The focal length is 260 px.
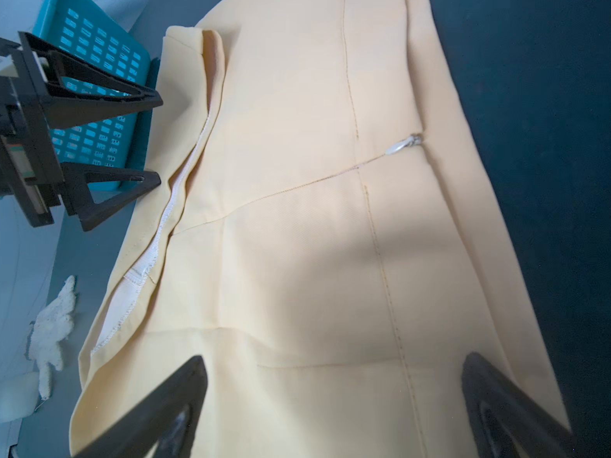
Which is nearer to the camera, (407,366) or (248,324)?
(407,366)

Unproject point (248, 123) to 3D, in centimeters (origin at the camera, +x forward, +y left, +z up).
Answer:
(20.3, 4.2, 7.6)

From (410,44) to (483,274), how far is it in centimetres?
11.1

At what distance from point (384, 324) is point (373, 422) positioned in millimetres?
38

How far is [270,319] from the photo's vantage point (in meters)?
0.150

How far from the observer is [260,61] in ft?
0.685

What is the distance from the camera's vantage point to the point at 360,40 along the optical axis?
14.4 centimetres

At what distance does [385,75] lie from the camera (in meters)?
0.132

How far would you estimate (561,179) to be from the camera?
8.3 cm

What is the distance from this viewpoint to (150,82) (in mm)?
396

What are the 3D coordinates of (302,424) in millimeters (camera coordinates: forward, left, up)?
(132, 1, -90)

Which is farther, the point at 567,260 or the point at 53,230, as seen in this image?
the point at 53,230

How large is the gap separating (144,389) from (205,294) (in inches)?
4.32

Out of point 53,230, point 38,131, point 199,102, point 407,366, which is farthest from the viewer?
point 53,230

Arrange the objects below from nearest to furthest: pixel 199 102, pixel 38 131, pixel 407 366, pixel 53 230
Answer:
pixel 407 366 < pixel 38 131 < pixel 199 102 < pixel 53 230

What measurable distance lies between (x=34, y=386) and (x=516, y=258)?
0.699m

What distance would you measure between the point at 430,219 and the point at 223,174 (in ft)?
0.532

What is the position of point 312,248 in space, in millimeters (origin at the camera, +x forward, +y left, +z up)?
(141, -5, -9)

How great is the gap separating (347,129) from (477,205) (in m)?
0.074

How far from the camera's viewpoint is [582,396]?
74 millimetres

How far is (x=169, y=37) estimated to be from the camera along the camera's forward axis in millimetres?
284

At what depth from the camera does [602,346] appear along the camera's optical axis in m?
0.072

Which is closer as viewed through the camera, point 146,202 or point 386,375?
point 386,375
